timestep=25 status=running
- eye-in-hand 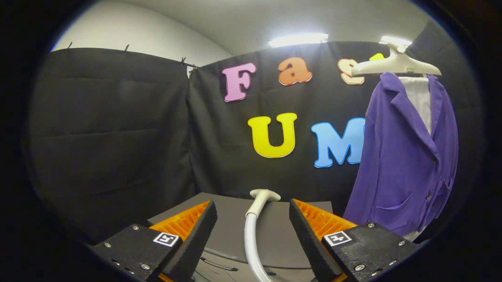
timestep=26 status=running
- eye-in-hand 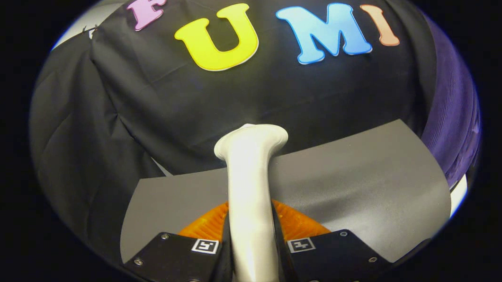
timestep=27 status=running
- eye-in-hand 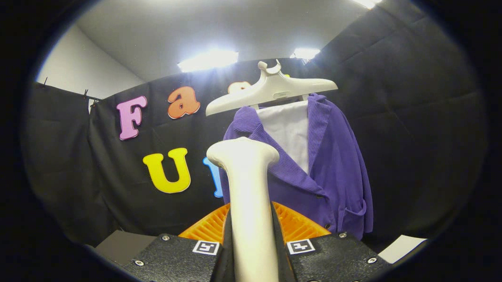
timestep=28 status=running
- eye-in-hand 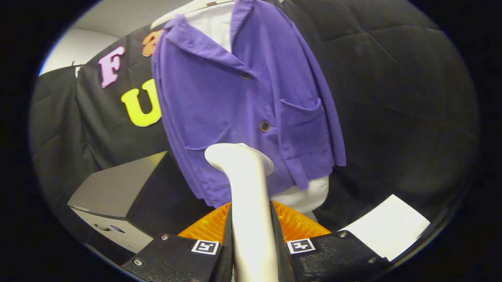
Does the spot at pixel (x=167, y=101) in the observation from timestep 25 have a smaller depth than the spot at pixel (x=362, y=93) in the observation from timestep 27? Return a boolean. False
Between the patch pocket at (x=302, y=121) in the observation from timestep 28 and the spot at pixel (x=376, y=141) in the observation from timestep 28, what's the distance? 21.0 inches
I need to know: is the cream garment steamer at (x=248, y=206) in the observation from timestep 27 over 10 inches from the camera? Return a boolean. False
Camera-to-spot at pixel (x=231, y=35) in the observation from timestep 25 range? 81.8 inches
